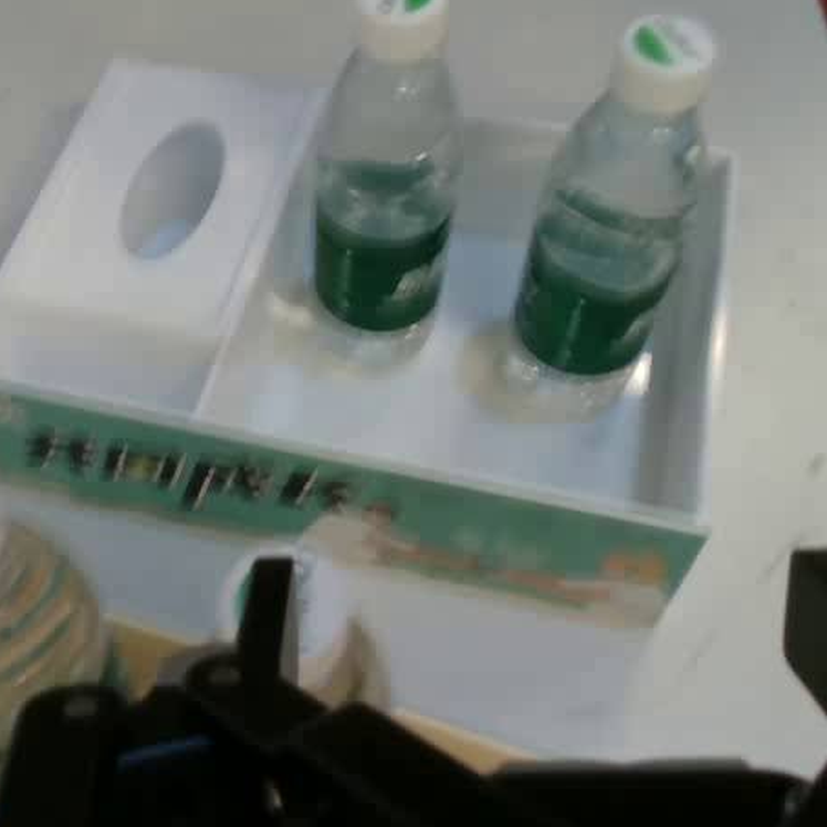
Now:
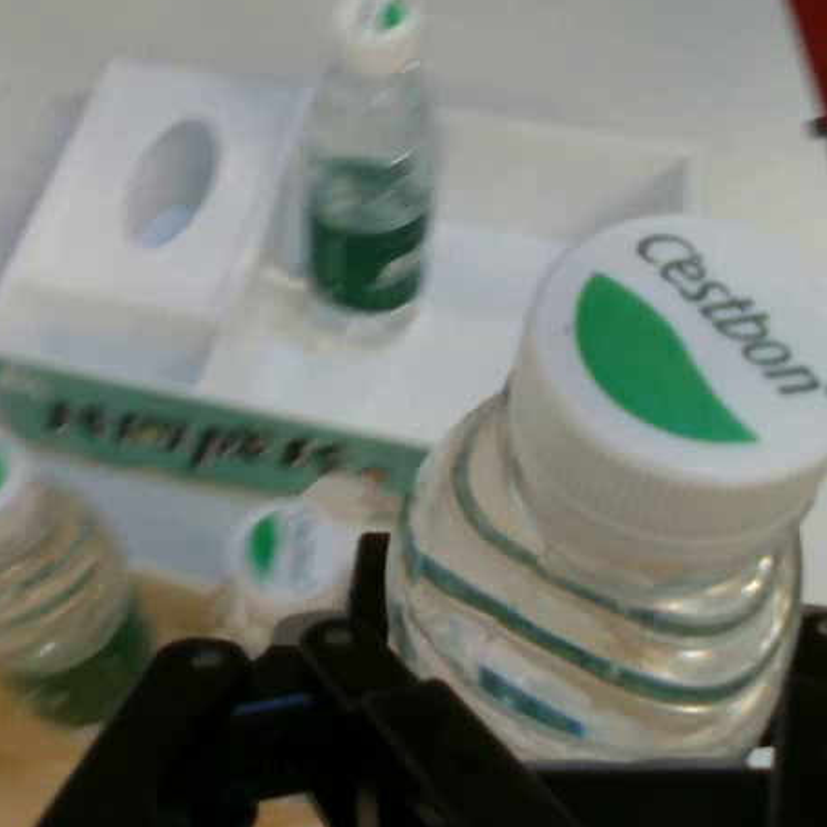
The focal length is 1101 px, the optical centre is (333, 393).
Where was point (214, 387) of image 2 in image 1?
[211, 415]
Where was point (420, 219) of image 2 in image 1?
[437, 229]
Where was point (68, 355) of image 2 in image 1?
[53, 379]
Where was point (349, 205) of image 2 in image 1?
[362, 213]
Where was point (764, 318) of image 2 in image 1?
moved
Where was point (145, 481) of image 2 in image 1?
[137, 517]
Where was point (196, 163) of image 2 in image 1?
[194, 174]
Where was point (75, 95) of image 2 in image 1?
[68, 106]
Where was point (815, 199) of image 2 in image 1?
out of view
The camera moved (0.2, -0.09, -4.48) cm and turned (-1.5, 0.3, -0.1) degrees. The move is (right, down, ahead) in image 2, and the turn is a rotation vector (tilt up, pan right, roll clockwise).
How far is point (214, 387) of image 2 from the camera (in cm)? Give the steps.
In image 1: (211, 415)
Lens distortion: small
With the camera's turn undone = (211, 415) rotated by (1.5, -0.3, 0.1) degrees = (205, 386)
Parallax in x = 205 - 214 = -9 px, too small to triangulate
Depth ≈ 48.6 cm
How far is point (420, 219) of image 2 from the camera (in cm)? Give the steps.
In image 1: (437, 229)
Lens distortion: small
With the camera's turn undone = (437, 229) rotated by (1.5, -0.3, 0.1) degrees = (432, 200)
Parallax in y = 200 - 219 = -19 px
Pixels from centre = 200 - 393 = -193 px
Depth = (focal length * move down - pixels from centre * move ahead) / parallax = (1101 * (-0.09) - (-193) * (-4.48)) / (-19) = (-99.09 - 864.64) / (-19) = -963.73 / (-19) = 50.7 cm
